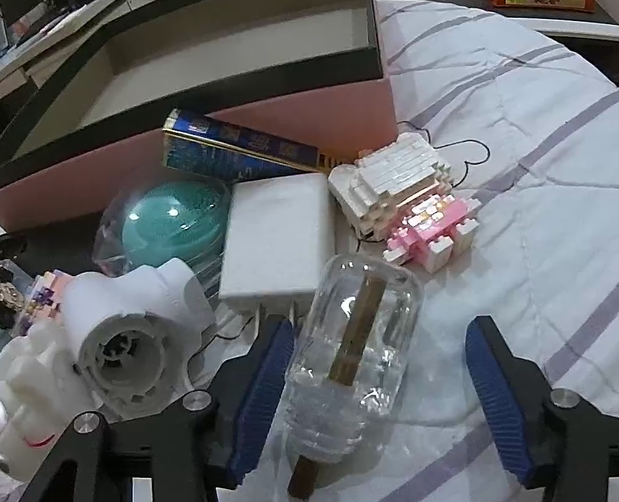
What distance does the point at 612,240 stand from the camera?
117mm

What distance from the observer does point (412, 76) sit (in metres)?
0.207

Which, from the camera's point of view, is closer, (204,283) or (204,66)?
(204,283)

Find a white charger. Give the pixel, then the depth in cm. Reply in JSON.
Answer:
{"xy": [278, 242], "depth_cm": 14.0}

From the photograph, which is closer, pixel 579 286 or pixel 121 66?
pixel 579 286

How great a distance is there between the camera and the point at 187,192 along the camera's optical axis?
0.535 feet

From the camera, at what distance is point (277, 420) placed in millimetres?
120

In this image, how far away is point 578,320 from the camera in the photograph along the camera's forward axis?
0.350ft

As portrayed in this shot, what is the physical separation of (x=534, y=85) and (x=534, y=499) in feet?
0.659

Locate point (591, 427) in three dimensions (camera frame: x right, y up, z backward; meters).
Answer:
(0.054, -0.037, -0.058)

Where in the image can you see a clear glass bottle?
(358, 351)

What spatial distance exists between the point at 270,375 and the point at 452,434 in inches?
2.18

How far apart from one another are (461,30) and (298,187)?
0.183 meters

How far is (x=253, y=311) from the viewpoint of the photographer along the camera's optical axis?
141 millimetres

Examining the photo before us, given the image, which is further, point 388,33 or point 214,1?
point 214,1

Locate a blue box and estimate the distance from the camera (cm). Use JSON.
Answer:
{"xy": [237, 149], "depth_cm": 15.0}

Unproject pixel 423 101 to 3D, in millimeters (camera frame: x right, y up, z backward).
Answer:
(59, 80, -192)

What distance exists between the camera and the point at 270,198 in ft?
0.500

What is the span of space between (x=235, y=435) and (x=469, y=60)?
0.748 ft

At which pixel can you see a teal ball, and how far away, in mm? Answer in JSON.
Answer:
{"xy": [173, 220], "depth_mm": 157}

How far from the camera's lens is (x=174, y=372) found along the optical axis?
0.133m
